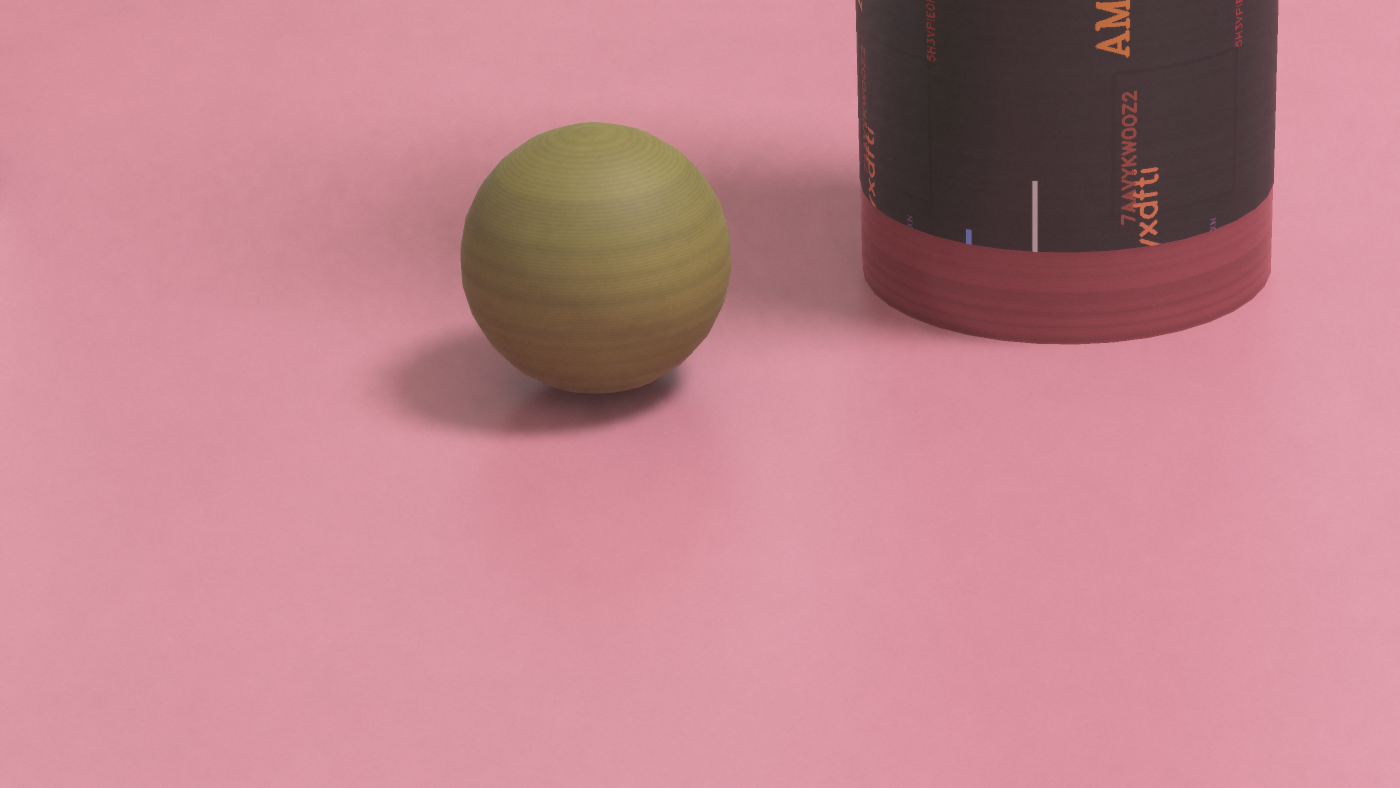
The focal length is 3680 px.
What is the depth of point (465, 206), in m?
0.62
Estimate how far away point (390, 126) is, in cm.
65.4
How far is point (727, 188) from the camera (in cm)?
62.0
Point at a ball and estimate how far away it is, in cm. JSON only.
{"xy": [595, 257], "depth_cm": 52.1}
